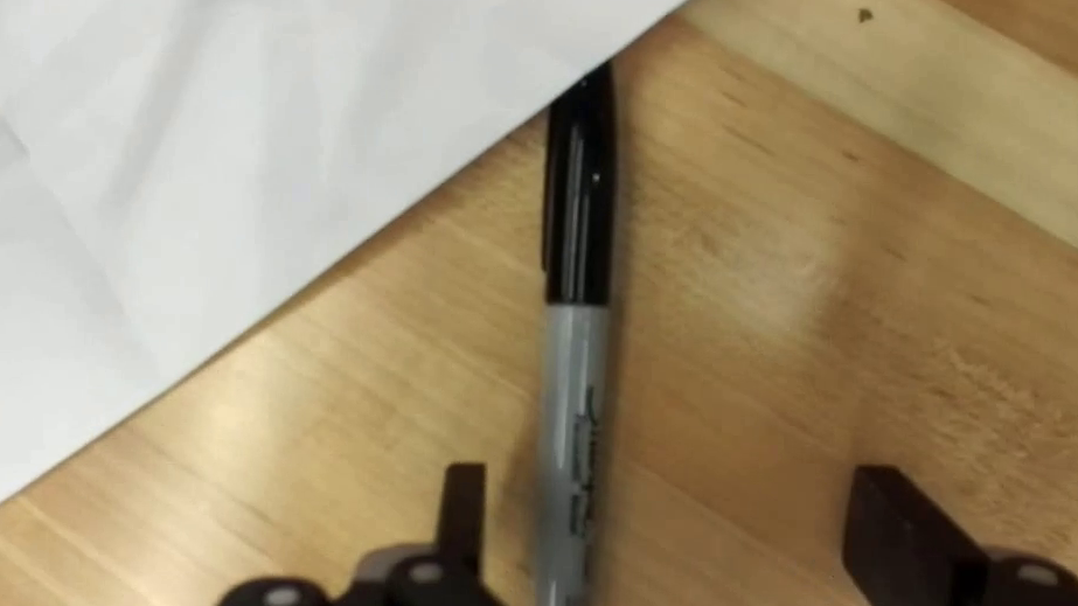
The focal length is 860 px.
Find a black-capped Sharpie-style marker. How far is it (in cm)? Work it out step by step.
Pixel: (575, 395)
Opposite edges: (544, 350), (611, 351)
Apparent size = √((611 − 544)² + (351 − 350)²) = 67 px
Actual size ≈ 1.3 cm
Distance = focal length × actual size / apparent size = 860 × 1.3 / 67 = 16.7 cm
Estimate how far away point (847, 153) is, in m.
0.168
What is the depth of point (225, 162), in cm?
18.3
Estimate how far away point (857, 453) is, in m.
0.171
